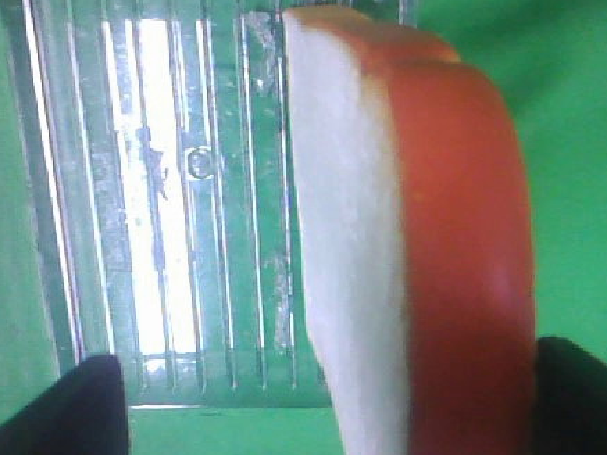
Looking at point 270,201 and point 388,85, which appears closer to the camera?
point 388,85

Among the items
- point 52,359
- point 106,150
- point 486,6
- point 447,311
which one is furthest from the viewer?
point 52,359

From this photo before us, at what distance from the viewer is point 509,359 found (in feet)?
0.309

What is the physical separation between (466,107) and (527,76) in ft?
0.456

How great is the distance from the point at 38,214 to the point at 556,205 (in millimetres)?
179

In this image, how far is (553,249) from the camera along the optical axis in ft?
0.792

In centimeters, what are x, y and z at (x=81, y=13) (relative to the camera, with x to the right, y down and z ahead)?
(-7.2, -6.9, 22.6)

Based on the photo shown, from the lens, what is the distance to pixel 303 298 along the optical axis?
25.1cm

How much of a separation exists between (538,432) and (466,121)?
0.054 metres

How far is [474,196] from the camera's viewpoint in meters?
0.093

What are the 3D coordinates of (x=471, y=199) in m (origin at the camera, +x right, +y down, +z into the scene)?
(0.023, -0.004, 0.093)

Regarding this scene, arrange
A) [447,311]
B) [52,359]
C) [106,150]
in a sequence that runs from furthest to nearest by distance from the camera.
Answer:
[52,359], [106,150], [447,311]

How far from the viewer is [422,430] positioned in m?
0.096

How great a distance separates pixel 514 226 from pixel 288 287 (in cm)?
16.1

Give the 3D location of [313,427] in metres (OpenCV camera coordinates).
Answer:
(0.004, 0.077, 0.269)

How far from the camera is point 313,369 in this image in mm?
259

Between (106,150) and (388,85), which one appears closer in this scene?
(388,85)

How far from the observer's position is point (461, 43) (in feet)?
0.730

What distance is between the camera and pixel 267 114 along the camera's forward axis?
0.233 m

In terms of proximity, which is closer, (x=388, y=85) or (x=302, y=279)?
(x=388, y=85)

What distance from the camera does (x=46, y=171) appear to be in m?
0.241

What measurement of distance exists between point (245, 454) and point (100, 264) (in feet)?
0.306

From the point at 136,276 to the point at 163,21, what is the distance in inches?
3.51
